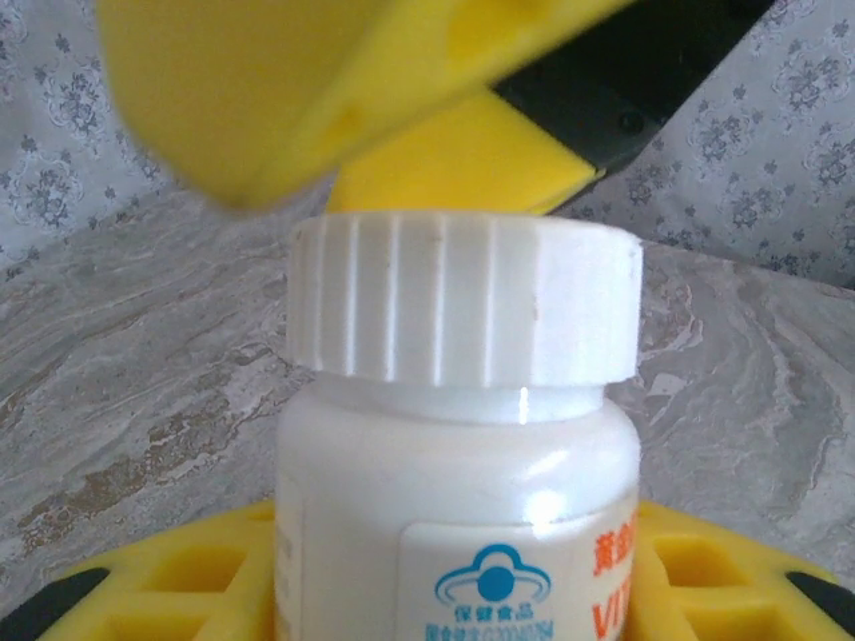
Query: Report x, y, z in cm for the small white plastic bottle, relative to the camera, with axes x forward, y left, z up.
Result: 4.6, -0.2, -1.4
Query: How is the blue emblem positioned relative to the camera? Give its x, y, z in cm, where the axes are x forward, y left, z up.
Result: 4.6, -0.6, -2.3
